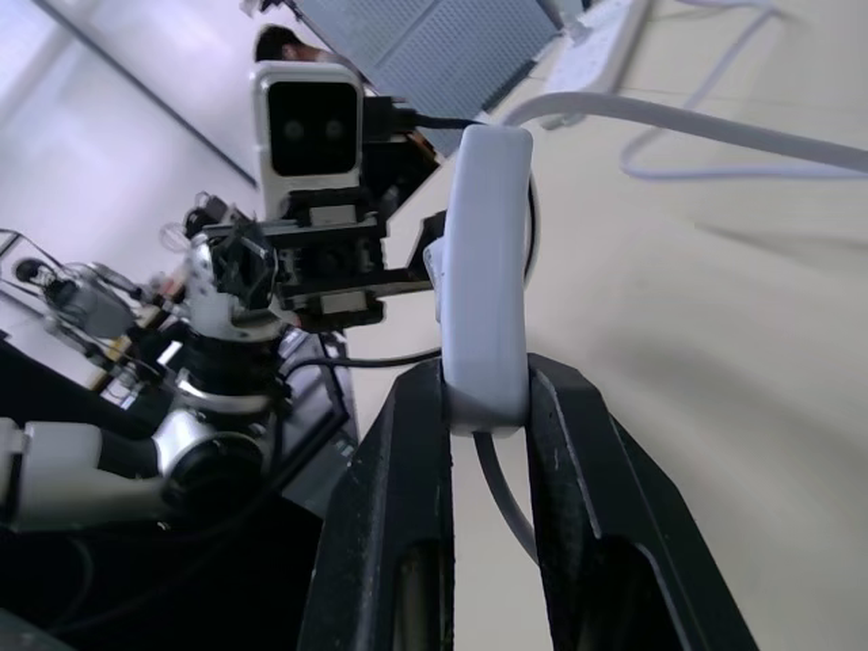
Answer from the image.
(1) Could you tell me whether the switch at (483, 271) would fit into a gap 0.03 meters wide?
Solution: Yes.
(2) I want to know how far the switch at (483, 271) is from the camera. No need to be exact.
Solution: 0.09 meters.
